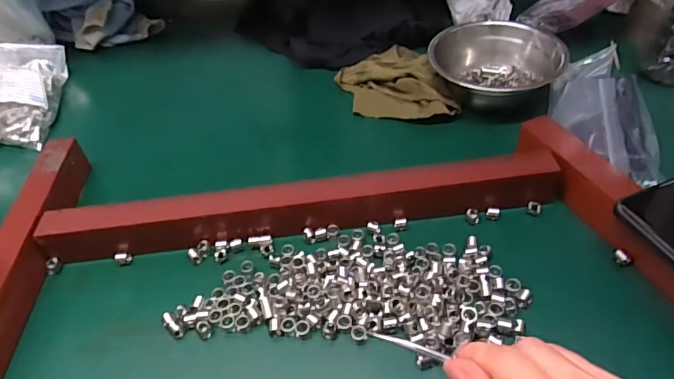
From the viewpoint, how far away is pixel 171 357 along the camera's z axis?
32.2cm

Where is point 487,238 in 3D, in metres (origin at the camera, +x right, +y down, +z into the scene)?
(0.118, 0.038, 0.375)

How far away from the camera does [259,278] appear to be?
0.34m

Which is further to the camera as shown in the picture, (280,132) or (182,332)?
(280,132)

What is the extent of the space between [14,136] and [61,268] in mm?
200

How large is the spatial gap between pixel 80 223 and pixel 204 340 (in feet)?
0.45

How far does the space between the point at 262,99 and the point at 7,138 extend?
0.28 meters

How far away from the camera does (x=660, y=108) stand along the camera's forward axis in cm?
47.2

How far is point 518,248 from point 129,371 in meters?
0.29

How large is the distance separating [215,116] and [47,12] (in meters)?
0.28

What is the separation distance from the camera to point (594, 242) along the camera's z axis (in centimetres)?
34.9

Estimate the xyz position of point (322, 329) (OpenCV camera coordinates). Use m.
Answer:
(-0.010, 0.094, 0.321)

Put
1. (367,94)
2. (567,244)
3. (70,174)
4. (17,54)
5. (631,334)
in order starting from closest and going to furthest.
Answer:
(631,334) < (567,244) < (70,174) < (367,94) < (17,54)

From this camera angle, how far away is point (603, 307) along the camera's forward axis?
32.6cm

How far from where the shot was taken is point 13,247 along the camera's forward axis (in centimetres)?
35.4

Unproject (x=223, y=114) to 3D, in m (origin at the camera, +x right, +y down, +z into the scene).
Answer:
(-0.140, -0.093, 0.591)

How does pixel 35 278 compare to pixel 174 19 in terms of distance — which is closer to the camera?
pixel 35 278

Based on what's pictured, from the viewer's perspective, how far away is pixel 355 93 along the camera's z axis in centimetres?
50.8

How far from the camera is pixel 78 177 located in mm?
443

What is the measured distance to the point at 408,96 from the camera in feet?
1.59

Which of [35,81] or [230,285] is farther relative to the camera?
[35,81]

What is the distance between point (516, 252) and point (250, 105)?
36.8 cm

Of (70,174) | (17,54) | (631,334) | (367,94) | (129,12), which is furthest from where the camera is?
(129,12)
